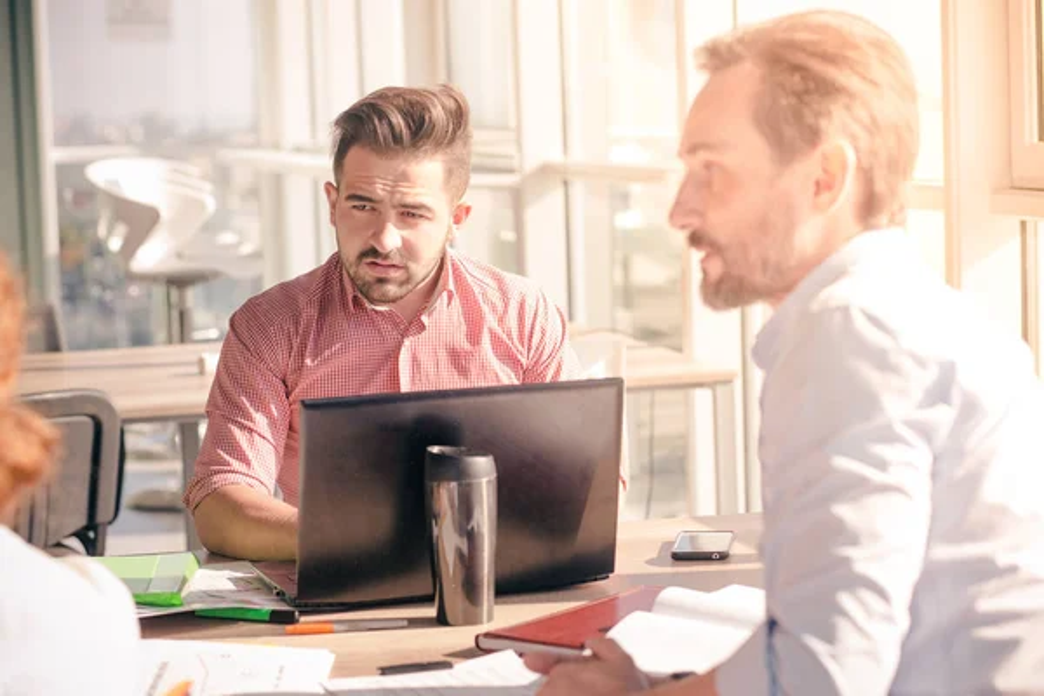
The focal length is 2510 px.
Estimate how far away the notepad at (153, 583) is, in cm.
282.9
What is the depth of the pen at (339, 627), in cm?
270.0
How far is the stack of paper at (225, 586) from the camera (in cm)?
281.8
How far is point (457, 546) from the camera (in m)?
2.68
